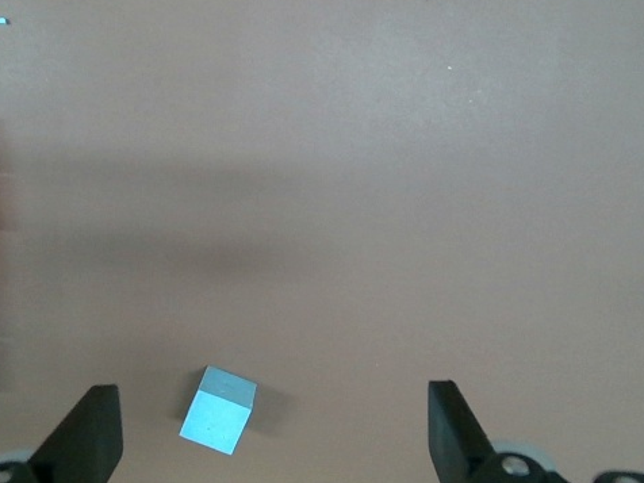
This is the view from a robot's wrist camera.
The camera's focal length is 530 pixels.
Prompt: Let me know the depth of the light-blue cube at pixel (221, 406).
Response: 55.7 centimeters

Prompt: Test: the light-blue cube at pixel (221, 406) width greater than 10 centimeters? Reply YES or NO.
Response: NO

